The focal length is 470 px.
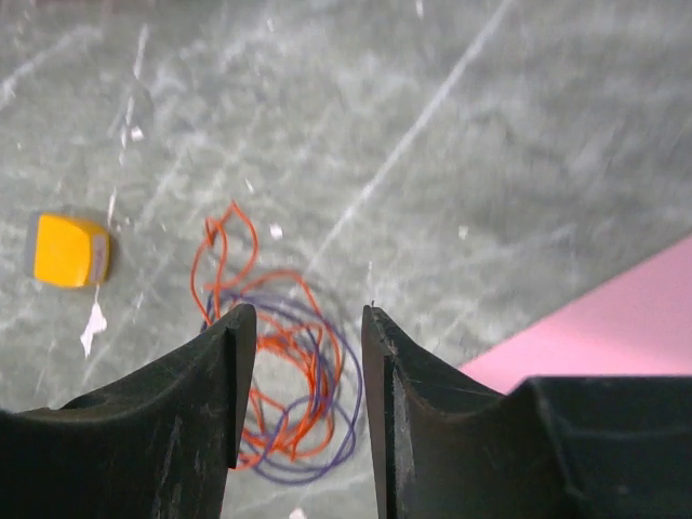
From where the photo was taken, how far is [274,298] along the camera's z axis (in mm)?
257

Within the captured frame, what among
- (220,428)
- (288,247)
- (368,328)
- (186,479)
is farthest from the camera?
(288,247)

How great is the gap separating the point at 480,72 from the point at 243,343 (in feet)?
0.547

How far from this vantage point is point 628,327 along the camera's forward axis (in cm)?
20.1

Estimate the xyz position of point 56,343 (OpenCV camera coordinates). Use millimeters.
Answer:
(-202, 58, 316)

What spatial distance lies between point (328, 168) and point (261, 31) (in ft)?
0.275

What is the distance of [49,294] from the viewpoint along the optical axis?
315mm

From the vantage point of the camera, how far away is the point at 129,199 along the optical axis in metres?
0.286

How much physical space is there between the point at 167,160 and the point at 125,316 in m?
0.103

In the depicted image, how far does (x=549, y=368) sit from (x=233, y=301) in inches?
6.56

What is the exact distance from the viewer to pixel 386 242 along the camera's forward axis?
0.770 feet

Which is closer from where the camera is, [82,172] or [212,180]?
[212,180]

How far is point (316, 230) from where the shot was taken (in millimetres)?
246

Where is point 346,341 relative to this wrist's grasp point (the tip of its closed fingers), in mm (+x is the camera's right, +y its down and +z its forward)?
(12, 25, 97)

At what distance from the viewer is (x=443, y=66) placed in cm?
22.0

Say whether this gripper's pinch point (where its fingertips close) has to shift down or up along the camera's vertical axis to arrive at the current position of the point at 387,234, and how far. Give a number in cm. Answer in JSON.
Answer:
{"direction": "up", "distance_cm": 3.1}

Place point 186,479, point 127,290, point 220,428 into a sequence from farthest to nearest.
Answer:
point 127,290 > point 220,428 > point 186,479

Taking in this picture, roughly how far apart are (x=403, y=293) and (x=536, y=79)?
0.372 feet

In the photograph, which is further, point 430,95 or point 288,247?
point 288,247

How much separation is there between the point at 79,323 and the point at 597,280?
1.009ft

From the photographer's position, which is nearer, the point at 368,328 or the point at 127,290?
the point at 368,328

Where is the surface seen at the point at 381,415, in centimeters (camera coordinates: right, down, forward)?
(0.7, 3.2, 9.5)

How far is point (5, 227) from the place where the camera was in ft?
1.069

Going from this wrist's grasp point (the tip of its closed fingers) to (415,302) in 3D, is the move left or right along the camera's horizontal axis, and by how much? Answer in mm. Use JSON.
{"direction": "right", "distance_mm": 46}

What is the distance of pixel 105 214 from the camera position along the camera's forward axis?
0.293 metres

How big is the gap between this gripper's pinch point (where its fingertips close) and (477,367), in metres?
0.108

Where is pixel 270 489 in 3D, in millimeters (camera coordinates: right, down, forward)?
(-43, 132, 267)
